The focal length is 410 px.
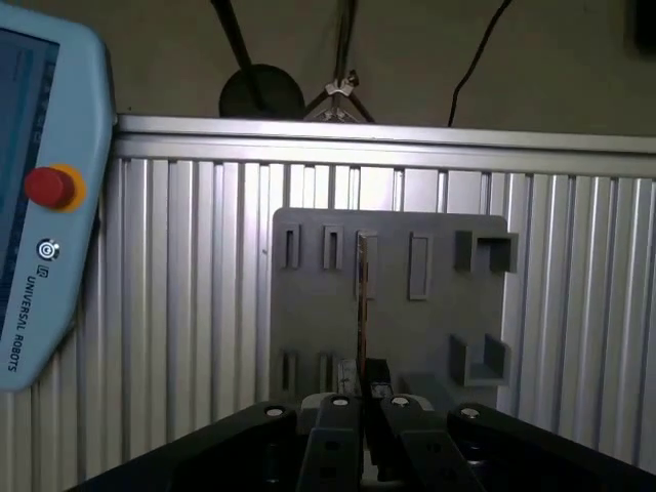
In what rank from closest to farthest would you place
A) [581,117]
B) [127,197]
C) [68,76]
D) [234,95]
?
[68,76]
[127,197]
[234,95]
[581,117]

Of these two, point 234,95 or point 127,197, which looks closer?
point 127,197

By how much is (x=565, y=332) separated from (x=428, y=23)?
1.081m

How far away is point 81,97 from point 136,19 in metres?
1.090

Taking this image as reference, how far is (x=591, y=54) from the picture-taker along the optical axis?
3.906ft

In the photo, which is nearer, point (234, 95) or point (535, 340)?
point (535, 340)

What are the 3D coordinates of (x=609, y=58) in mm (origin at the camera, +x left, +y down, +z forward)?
(-835, -570, 1192)

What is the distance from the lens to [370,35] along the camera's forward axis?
3.794 feet

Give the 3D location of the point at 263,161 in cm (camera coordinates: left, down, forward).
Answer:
(5.7, -7.8, 35.4)

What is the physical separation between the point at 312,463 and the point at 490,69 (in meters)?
1.332

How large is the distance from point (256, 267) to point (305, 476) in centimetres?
29.1

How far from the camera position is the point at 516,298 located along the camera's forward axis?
1.209 feet

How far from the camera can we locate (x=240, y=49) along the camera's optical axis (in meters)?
0.781

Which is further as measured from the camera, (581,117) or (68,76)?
(581,117)

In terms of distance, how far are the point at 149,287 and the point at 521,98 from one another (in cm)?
120.8

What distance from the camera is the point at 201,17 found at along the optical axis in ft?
3.831

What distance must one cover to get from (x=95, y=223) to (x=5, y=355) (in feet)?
0.407

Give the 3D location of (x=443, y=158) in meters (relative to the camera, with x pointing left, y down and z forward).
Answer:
(-0.102, -0.082, 0.360)

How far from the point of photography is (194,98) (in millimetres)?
1178

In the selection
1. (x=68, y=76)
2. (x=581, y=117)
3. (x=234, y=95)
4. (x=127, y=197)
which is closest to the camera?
(x=68, y=76)

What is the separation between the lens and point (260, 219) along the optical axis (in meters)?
0.357

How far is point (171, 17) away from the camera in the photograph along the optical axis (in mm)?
1165

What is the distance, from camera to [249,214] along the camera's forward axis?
35.6 cm
